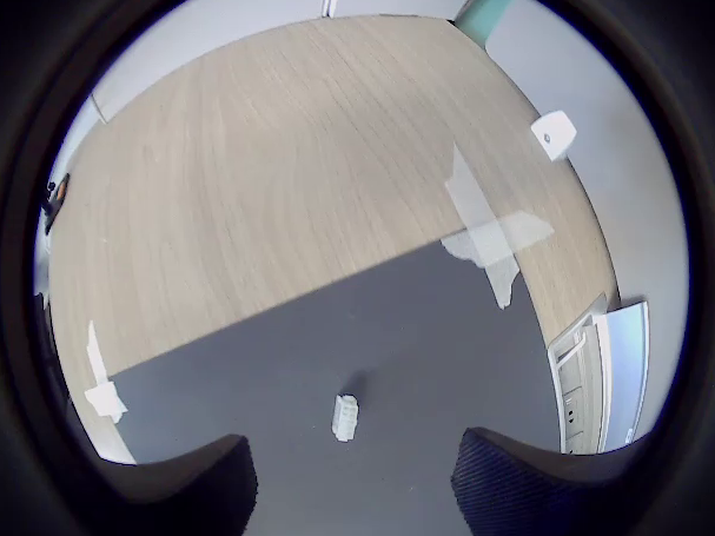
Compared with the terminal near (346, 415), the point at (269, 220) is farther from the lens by 0.043 metres.
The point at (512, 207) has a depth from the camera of 0.243 metres.
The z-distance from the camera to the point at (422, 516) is 0.182 metres.
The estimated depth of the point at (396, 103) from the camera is 0.253 metres.
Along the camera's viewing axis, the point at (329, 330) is 0.209 metres out.
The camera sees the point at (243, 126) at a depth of 0.234 metres.
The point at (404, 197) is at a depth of 0.234 metres.
